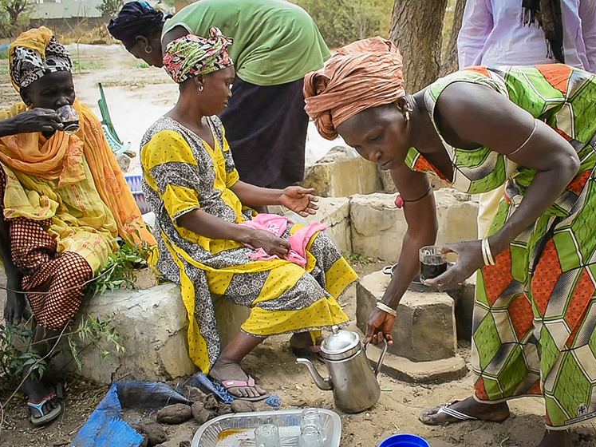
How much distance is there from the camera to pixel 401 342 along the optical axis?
3.33 metres

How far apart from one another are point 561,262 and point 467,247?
0.39m

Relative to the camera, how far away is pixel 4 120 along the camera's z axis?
291 centimetres

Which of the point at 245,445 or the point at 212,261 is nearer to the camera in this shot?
the point at 245,445

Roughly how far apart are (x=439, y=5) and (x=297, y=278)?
13.6 ft

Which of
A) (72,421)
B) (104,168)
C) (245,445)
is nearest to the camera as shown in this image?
(245,445)

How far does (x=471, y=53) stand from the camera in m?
3.51

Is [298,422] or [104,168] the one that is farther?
[104,168]

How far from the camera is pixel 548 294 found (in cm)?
210

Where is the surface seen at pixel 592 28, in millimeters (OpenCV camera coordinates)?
(1508, -999, 3224)

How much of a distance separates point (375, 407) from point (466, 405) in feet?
1.39

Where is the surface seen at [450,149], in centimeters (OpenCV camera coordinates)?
(49, -24, 202)

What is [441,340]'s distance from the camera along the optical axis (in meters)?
3.29

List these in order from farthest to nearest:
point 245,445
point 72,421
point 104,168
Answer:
point 104,168, point 72,421, point 245,445

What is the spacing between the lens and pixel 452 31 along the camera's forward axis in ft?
21.8

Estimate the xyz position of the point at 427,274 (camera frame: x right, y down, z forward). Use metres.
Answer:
(0.43, 0.17, 2.08)

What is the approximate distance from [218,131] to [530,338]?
1.92 m

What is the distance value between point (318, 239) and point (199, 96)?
96cm

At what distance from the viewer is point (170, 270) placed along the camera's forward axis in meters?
3.18

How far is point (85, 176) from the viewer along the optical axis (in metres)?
3.39

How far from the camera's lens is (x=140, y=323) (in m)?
2.97

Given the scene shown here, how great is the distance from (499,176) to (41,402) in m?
2.29

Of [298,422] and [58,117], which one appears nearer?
[298,422]
